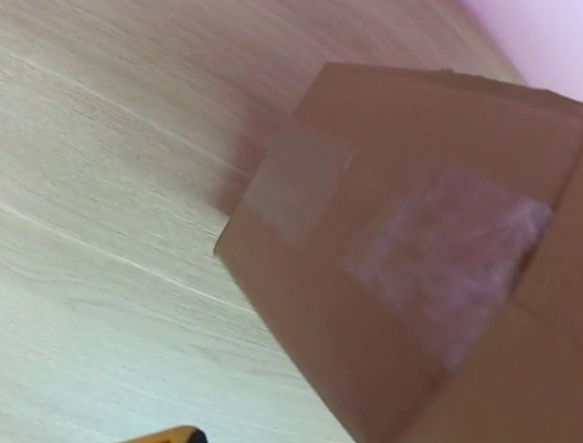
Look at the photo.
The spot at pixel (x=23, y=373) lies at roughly 20.6 cm from the camera.
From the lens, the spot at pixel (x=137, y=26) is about 24.8 cm away.
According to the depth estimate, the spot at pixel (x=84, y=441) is 22.1 cm from the camera.
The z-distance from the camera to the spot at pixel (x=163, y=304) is 25.6 cm.
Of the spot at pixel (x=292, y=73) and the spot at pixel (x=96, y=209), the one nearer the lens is the spot at pixel (x=96, y=209).
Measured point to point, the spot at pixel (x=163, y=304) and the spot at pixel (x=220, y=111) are 14.2 cm apart.
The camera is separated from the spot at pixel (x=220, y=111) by 27.8 cm.
